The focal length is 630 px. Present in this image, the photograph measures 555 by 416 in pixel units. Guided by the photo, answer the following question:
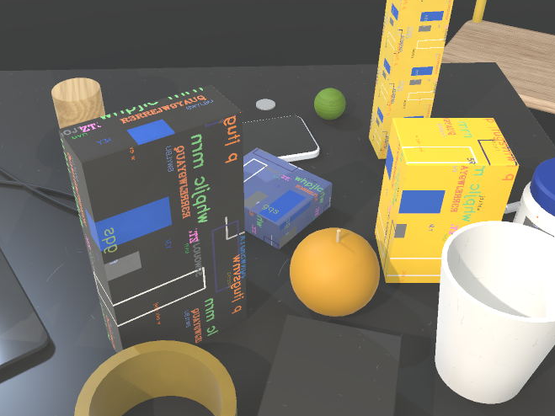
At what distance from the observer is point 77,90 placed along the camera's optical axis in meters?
0.595

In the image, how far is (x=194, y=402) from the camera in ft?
1.361

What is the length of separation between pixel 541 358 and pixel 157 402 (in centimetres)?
24.4

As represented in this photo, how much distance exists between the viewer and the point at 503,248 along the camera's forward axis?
42.1 centimetres

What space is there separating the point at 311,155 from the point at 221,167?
26.8cm

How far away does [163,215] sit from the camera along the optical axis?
367 millimetres

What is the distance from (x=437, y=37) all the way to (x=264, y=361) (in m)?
0.319

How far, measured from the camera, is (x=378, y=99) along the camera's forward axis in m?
0.618

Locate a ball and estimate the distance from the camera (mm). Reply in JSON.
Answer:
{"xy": [329, 104], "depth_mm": 667}

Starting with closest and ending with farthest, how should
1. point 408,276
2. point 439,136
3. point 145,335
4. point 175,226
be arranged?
point 175,226
point 145,335
point 439,136
point 408,276

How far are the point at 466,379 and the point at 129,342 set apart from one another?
0.220 meters

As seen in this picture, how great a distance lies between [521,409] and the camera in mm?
417

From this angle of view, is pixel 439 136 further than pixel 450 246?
Yes

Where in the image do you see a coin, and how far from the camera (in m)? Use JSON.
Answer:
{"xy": [265, 104], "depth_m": 0.710}

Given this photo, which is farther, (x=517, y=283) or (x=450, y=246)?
(x=517, y=283)

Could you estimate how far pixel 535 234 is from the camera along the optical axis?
40.7cm

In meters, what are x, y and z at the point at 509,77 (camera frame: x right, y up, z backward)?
(0.608, 0.342, -1.679)

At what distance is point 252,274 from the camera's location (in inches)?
19.95

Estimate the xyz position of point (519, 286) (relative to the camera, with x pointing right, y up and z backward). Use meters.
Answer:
(0.162, -0.053, -0.429)

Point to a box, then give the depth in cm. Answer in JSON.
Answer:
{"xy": [438, 190], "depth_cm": 44.4}
